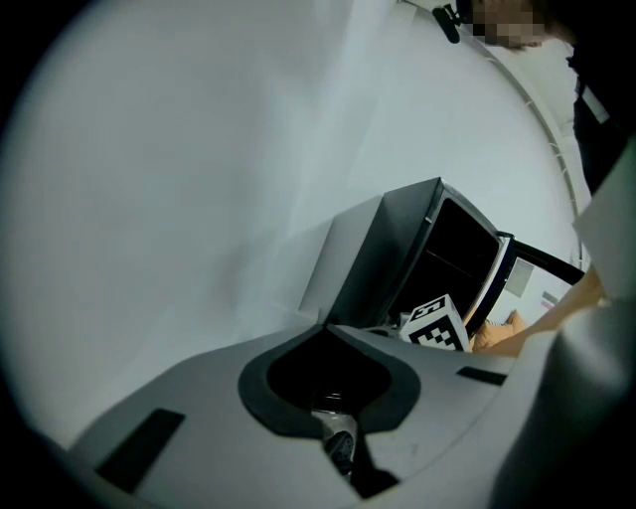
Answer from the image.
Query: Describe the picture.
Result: A tilted fisheye view shows a gripper in front of a dark, box-like appliance with its door open, a patterned cube by the opening, a pale wall behind, and a person at the upper right.
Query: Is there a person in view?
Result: Yes, part of a person is visible at the upper right.
Query: Camera distance of the dark fridge near [377, 257] (inches)?
Result: Roughly 19.4 inches.
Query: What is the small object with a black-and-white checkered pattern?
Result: A cube with printed markers
Query: What distance is there between the surface at [267, 148] and the dark fridge near [377, 257] (inches)?
Result: Roughly 17.2 inches.
